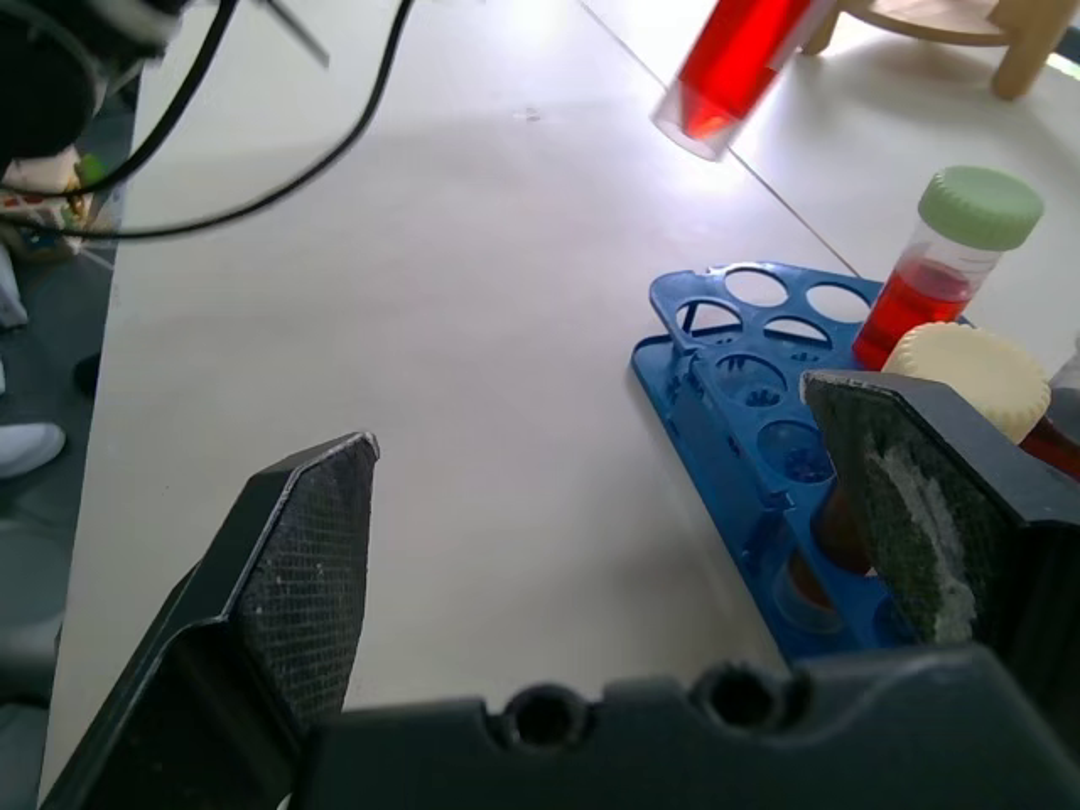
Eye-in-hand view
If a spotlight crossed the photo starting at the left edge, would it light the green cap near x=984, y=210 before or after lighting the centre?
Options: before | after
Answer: after
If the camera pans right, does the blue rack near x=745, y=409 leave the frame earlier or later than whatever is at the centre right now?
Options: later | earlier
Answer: later
